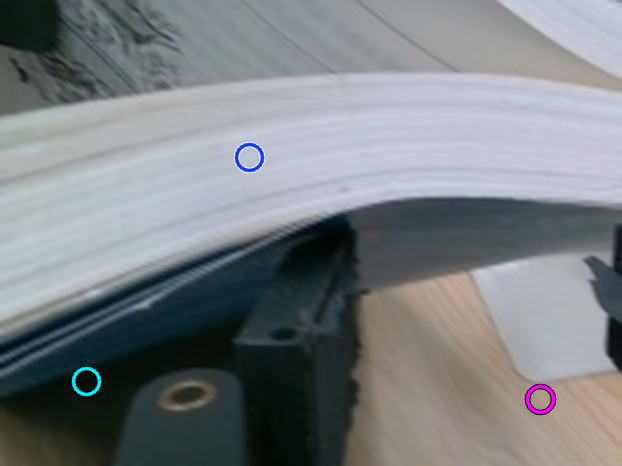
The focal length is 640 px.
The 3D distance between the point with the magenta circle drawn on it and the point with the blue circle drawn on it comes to 0.224 metres.
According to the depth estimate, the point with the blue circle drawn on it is 0.109 metres from the camera.
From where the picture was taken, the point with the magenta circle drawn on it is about 0.280 metres away.
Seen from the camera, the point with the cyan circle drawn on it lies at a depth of 0.291 metres.
